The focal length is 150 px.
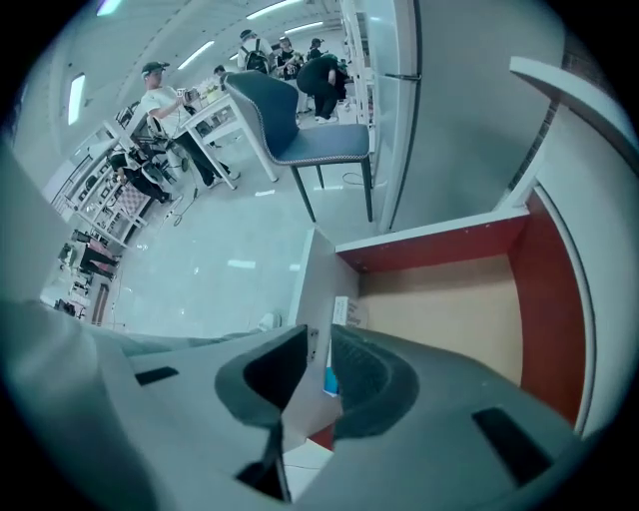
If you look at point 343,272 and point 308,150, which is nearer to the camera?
point 343,272

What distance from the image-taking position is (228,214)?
1.14 metres

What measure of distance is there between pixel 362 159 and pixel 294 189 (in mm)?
706

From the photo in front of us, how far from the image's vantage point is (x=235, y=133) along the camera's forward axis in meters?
2.21

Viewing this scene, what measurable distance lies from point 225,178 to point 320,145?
1139 mm

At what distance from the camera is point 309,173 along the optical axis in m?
1.10

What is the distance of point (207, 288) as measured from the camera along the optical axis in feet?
2.89

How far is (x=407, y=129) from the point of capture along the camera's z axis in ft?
0.98

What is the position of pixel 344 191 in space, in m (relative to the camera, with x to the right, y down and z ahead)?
(0.165, -0.416, 0.936)

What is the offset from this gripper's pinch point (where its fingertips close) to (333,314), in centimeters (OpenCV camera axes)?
(2.7, 3.1, 9.3)

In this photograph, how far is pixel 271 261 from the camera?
0.85 m

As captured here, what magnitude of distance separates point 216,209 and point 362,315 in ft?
5.06

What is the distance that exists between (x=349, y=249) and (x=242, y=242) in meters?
0.95

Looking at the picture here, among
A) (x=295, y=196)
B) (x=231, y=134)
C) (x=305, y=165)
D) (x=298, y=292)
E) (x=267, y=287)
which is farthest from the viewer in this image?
(x=231, y=134)

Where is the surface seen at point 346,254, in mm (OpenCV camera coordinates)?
(41, -1, 226)

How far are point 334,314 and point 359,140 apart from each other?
648 mm

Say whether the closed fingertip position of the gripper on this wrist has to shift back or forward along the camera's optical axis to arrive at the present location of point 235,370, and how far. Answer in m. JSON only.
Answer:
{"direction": "back", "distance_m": 0.063}

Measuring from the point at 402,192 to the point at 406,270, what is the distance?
1.280ft

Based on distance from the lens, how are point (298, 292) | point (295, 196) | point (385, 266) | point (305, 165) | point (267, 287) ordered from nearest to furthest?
point (298, 292) < point (385, 266) < point (305, 165) < point (267, 287) < point (295, 196)

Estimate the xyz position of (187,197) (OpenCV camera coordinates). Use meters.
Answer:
(-1.798, -0.778, 1.575)

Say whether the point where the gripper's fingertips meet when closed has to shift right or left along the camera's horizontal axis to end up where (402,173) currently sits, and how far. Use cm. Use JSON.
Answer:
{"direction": "right", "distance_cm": 27.9}

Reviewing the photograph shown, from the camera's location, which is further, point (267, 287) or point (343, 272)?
point (267, 287)

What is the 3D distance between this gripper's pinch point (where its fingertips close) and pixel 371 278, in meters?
0.19

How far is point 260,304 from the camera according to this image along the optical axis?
2.489 feet

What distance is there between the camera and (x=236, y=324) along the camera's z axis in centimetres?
74.0

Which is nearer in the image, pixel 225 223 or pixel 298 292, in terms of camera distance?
pixel 298 292

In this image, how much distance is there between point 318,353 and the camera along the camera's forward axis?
0.17 metres
